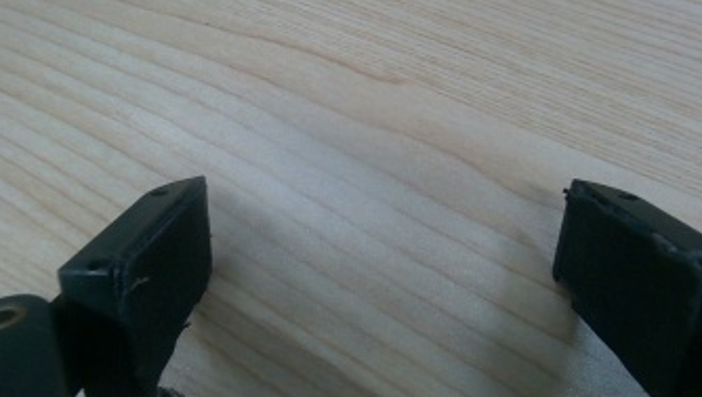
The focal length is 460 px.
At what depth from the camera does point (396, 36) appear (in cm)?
14.1

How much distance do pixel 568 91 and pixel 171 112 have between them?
114 mm

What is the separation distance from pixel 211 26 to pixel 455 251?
0.10 meters

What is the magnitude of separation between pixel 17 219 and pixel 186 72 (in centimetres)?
6.1

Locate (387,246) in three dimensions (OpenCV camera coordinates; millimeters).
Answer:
(9, 12, 115)

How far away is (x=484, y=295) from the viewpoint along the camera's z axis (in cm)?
11.0

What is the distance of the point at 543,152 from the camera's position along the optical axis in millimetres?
125

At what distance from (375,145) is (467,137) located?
0.084ft

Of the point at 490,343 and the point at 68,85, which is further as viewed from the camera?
the point at 68,85

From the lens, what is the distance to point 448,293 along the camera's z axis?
0.11 metres

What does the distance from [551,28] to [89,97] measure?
142mm

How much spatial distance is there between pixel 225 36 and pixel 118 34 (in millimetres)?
35

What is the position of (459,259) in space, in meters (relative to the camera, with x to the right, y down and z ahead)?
(0.026, 0.015, 0.113)

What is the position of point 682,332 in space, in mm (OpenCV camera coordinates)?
(47, 19, 66)

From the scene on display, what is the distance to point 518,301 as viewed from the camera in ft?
0.36

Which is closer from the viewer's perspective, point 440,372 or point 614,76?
point 440,372

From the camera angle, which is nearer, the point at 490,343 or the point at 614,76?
the point at 490,343

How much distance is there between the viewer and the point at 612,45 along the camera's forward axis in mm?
138

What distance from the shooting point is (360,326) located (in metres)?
0.11

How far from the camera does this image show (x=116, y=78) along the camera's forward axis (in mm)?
135

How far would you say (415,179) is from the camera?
12.2 cm
